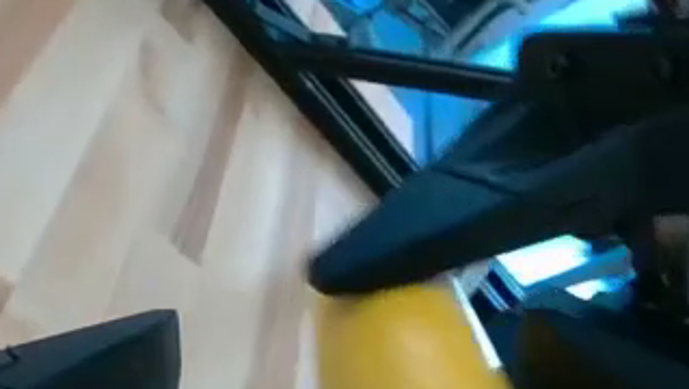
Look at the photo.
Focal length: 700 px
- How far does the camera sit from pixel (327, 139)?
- approx. 58.9 cm
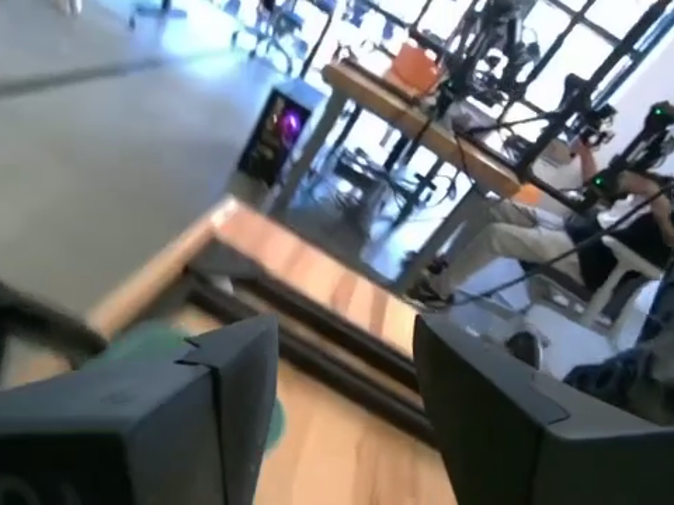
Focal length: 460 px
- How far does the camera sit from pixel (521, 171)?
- approx. 163.8 cm
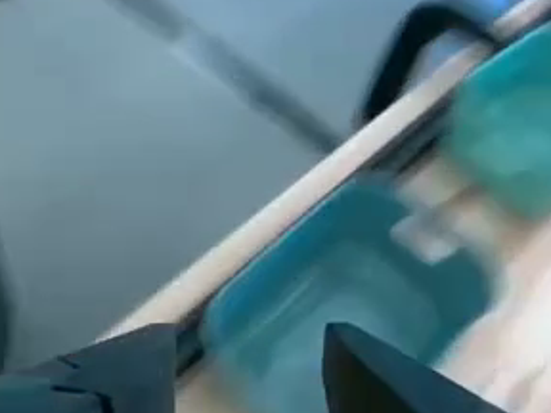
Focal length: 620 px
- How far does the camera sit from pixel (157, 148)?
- approx. 153.8 cm
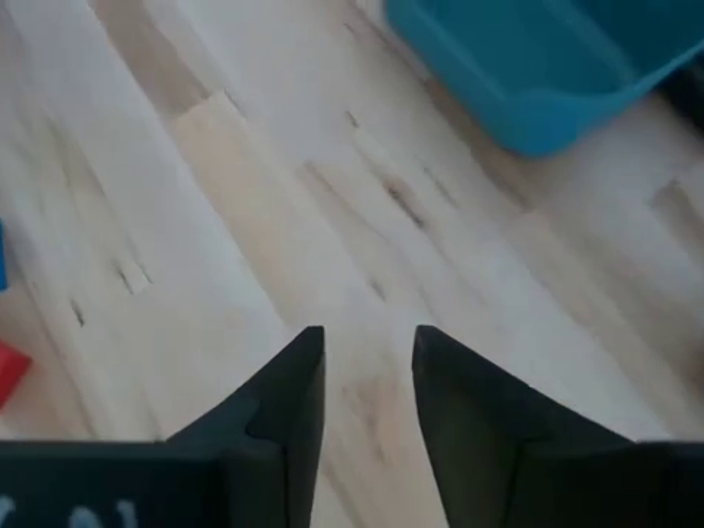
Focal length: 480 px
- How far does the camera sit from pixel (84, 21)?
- approx. 27.8 cm
